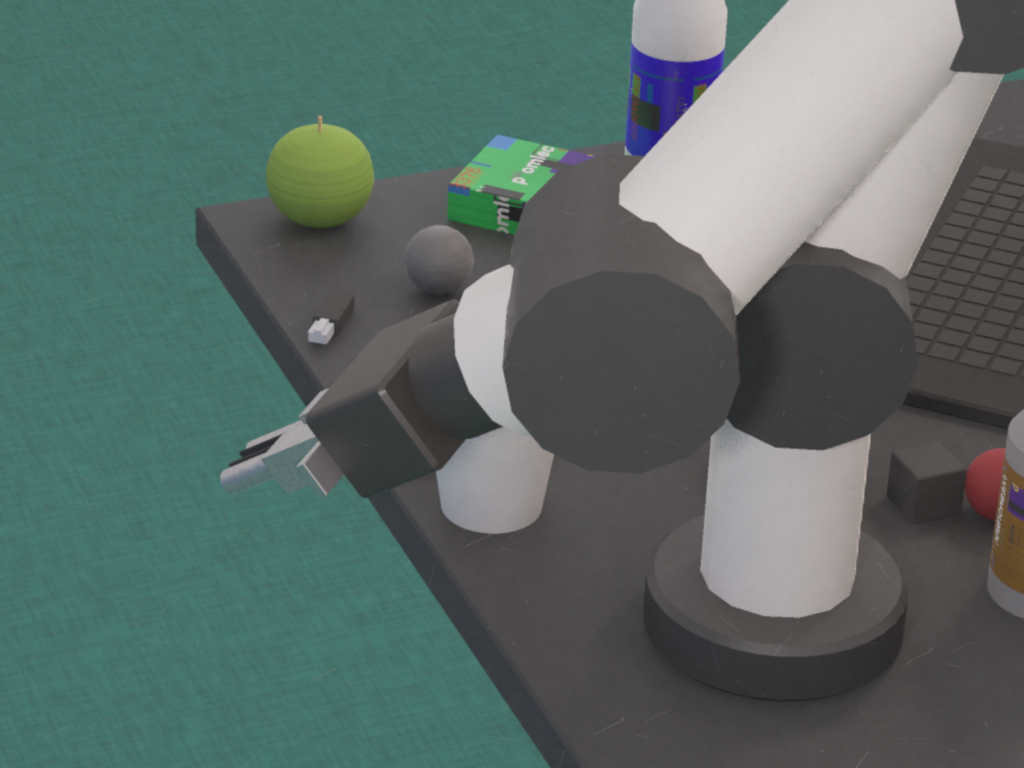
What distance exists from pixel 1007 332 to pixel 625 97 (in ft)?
7.805

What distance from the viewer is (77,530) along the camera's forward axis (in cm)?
328.7

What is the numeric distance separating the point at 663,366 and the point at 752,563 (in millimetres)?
239

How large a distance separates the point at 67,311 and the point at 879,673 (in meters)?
2.217

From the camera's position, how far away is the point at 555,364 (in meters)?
1.369

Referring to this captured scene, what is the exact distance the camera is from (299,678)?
307.5 cm

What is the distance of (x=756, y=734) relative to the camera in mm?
1562

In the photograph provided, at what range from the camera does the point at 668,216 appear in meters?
1.385

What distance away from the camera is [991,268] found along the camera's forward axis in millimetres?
1967

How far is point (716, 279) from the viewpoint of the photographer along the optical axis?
138.3cm

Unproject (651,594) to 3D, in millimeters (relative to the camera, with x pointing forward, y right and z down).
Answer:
(1611, 72, 109)

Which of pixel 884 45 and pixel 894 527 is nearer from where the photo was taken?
pixel 884 45

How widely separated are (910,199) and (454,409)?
0.237 m

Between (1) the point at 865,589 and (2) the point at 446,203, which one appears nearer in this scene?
(1) the point at 865,589

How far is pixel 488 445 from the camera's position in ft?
5.480

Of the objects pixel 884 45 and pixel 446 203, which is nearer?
pixel 884 45

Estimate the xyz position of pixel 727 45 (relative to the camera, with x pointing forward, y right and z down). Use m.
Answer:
(4.405, 0.306, -0.480)

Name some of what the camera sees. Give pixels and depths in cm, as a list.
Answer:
- box (504, 182): 201.5 cm
- ball (439, 260): 191.2 cm
